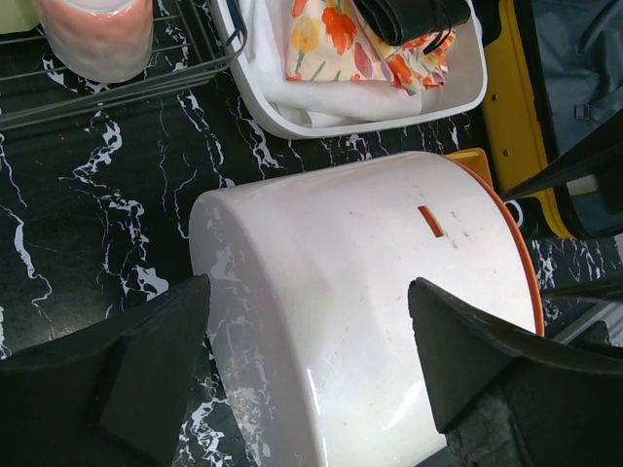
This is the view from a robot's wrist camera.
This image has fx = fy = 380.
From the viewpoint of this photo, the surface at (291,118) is 0.432 metres away.
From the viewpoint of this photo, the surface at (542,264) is 0.666 metres away.
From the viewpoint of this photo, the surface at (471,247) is 0.227 metres away.
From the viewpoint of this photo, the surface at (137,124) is 0.381 metres away.
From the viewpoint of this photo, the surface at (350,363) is 0.181 metres away.
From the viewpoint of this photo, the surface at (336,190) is 0.226 metres away.
